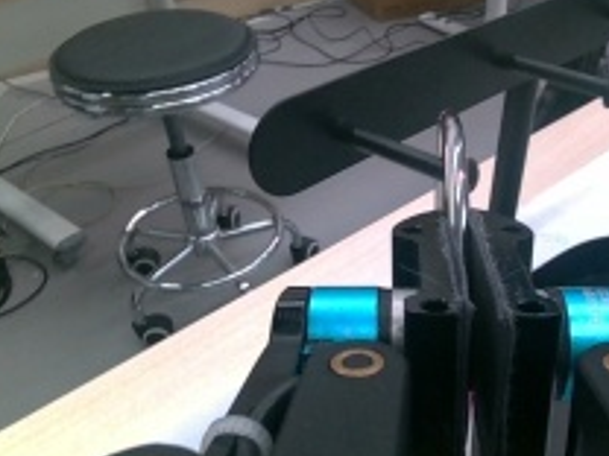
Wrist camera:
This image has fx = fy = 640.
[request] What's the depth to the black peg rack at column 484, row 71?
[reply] 190 mm
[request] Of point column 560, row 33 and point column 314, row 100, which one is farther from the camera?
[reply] Point column 560, row 33
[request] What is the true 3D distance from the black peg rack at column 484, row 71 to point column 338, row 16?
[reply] 2493 mm
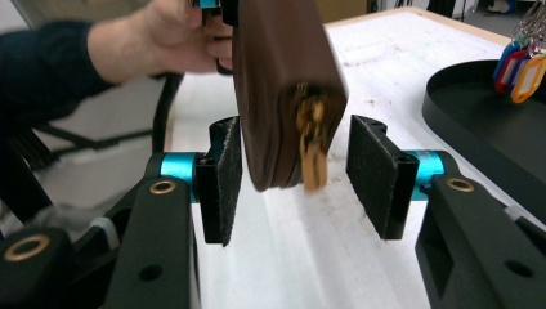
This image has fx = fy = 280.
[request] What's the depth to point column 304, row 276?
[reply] 200 mm
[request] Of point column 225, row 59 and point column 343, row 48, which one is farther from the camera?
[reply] Point column 343, row 48
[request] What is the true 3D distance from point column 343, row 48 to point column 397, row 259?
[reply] 402 mm
